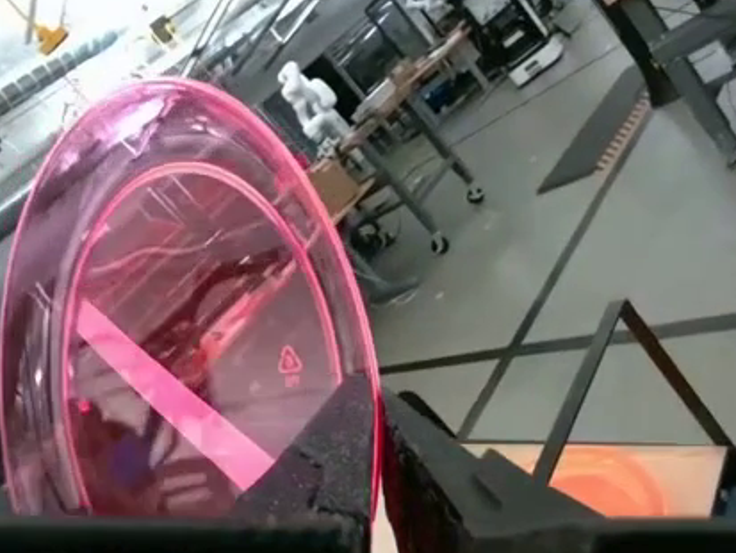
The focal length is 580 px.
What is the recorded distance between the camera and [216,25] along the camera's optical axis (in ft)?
15.980

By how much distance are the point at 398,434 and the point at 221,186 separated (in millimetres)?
97

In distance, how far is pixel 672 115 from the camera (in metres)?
3.063

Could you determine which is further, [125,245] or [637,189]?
[637,189]

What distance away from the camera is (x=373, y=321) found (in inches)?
143.97

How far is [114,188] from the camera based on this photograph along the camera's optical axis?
6.67 inches

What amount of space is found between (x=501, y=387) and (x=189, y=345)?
215.3 cm

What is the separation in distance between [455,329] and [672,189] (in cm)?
107.7

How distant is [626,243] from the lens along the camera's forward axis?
243.4cm

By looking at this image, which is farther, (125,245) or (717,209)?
(717,209)

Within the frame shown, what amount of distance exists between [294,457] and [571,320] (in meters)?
2.328

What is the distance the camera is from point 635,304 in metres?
2.082

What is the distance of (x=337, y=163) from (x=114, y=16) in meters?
2.273

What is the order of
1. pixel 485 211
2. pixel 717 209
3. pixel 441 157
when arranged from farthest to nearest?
pixel 441 157
pixel 485 211
pixel 717 209

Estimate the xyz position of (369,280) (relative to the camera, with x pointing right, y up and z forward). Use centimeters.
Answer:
(0.1, -3.2, 386.0)

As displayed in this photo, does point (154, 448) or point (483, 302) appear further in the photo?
point (483, 302)

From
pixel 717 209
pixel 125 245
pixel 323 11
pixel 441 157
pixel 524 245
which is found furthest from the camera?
pixel 323 11

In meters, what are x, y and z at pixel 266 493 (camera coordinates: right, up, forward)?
(-0.011, -0.024, 0.062)

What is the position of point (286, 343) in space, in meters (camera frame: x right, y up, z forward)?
(-0.021, -0.017, 0.143)

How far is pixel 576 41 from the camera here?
519.6cm

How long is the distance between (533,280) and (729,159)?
85.6 cm

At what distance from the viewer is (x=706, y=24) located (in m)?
2.310

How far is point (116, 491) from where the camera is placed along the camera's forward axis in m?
0.160
